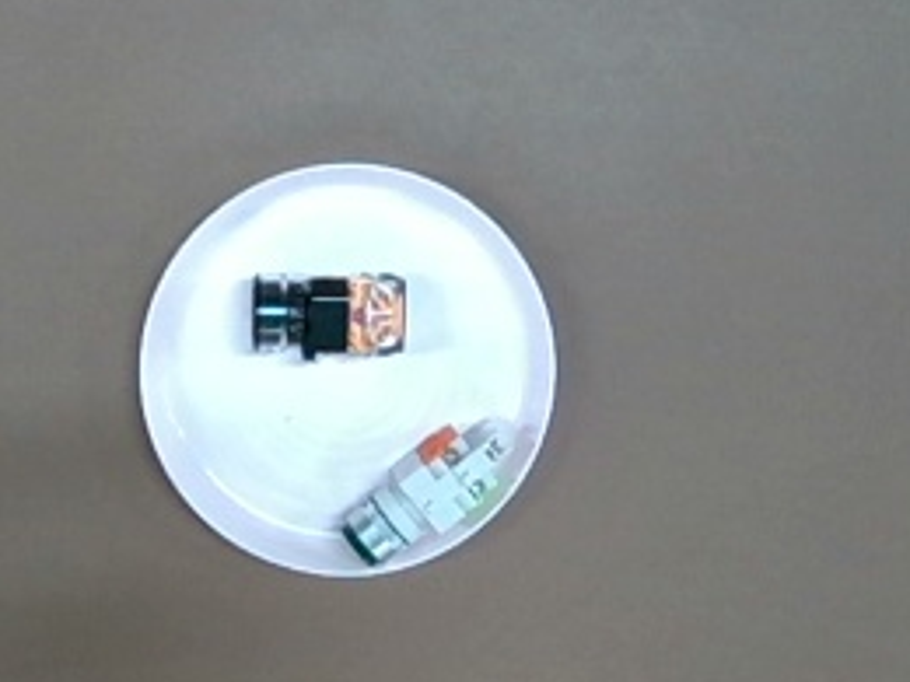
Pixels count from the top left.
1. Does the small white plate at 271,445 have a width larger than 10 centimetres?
yes
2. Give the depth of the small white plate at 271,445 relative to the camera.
61.9 centimetres
